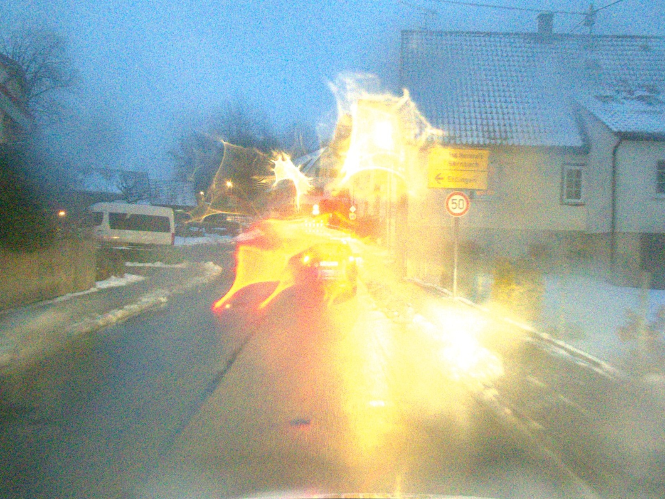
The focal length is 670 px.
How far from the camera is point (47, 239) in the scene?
533 inches

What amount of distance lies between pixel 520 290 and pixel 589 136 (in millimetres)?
13975

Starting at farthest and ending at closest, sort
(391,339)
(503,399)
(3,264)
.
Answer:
(3,264), (391,339), (503,399)

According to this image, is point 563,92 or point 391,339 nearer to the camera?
point 391,339

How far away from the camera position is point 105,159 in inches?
667

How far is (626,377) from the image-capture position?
7.27 metres

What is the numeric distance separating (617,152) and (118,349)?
17.3 metres

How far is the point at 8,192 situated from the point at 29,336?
3310 mm

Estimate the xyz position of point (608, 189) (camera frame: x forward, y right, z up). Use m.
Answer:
(22.02, 9.12, 1.89)

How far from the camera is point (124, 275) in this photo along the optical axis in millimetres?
20862

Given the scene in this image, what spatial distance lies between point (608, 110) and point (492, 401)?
59.8 feet

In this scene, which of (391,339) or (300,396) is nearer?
(300,396)

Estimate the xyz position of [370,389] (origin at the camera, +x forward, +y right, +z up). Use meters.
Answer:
(7.33, 0.42, -1.45)

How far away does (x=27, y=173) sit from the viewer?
12554mm

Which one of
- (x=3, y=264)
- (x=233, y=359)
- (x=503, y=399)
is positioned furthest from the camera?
(x=3, y=264)

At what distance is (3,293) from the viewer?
12.2 meters

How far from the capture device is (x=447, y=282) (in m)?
18.3

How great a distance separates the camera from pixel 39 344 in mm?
9435

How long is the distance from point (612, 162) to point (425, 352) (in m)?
15.3

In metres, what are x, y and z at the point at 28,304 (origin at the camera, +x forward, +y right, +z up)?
(13.38, -6.02, -1.03)

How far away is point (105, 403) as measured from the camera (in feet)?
21.6

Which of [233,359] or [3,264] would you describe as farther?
[3,264]

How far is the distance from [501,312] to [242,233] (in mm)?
51058
